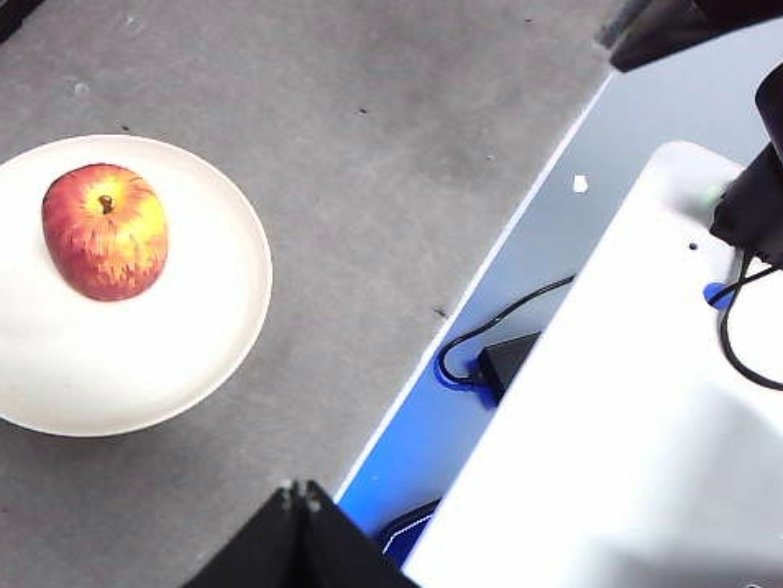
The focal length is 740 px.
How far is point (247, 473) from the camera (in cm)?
42.6
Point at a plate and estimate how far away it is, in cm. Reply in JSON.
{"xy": [59, 362], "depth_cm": 43.8}
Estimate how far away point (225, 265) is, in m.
0.462
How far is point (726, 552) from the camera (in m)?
0.419
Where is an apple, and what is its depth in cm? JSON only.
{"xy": [102, 214], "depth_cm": 41.0}
